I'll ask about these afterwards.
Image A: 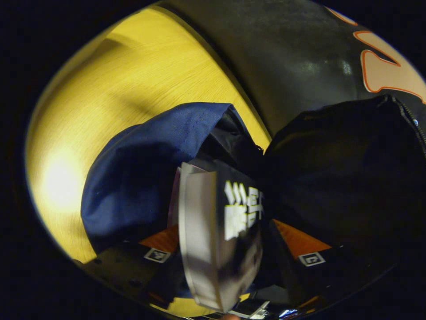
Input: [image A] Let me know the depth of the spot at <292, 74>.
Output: ~25.8 cm
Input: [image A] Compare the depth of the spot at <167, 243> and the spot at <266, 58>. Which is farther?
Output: the spot at <266, 58>
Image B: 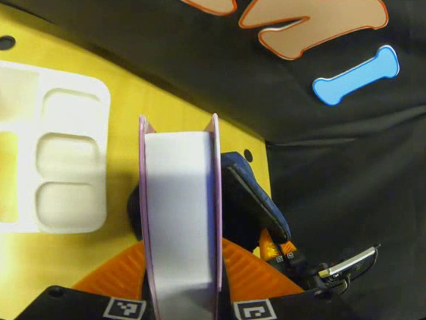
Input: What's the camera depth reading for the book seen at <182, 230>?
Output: ~9.9 cm
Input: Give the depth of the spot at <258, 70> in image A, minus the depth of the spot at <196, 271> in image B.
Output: 19.7 cm
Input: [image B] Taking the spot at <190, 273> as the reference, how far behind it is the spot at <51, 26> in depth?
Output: ~28.4 cm
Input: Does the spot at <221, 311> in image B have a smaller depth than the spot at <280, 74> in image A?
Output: yes
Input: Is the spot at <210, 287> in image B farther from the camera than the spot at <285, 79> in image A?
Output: no
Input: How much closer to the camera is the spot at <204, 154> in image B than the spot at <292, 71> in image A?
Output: 14.7 cm
